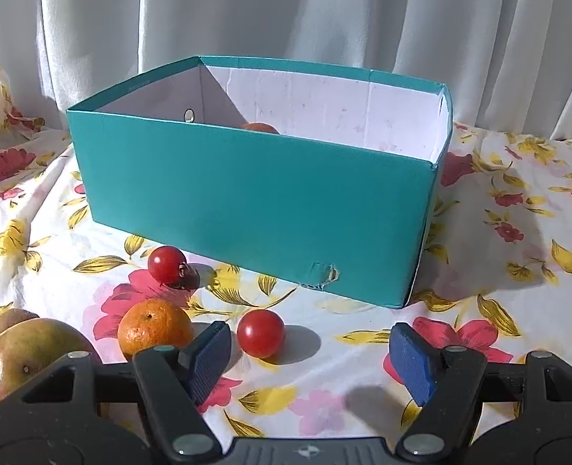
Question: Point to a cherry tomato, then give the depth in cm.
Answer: (261, 333), 21.4 centimetres

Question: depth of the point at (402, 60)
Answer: Close to 48.7 centimetres.

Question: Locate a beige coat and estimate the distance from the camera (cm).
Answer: There isn't a beige coat in this view.

